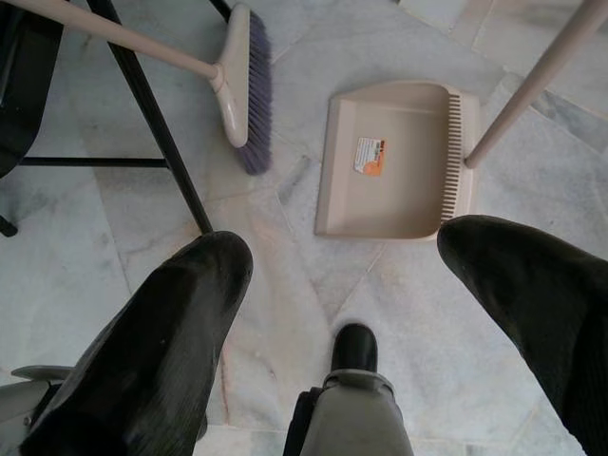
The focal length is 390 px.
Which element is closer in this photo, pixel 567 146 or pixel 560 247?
pixel 560 247

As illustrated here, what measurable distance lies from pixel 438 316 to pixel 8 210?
841 mm

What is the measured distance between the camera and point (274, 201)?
2.241 feet

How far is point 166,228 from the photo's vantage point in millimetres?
706

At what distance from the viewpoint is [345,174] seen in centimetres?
66.2

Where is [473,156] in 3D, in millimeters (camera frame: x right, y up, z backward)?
(232, 94, -527)

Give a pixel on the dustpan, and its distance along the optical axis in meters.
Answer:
(395, 161), 0.648 meters

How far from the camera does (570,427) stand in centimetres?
6.6

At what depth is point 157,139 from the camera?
0.48 metres

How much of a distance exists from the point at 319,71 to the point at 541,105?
0.38m

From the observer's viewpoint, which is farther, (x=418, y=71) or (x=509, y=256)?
(x=418, y=71)

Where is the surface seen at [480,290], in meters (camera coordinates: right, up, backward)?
(0.040, -0.015, -0.088)

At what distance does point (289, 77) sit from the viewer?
2.307 feet

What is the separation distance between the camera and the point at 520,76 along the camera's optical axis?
652mm

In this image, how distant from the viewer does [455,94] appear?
0.57 meters

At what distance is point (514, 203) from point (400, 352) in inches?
12.16

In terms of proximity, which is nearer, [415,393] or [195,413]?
[195,413]

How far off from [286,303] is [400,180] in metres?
0.28
